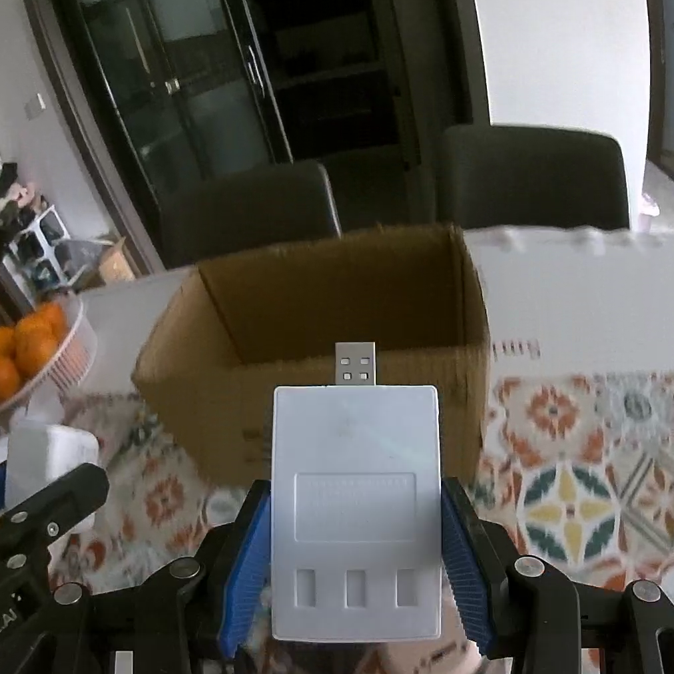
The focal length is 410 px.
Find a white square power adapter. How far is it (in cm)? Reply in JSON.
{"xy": [357, 447], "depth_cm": 11.2}
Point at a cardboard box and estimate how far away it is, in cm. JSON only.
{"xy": [254, 324], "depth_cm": 38.7}
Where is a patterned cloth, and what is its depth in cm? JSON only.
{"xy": [672, 485], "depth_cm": 26.6}
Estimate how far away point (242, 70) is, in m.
1.10
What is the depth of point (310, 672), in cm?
24.1
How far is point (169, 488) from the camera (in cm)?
37.3
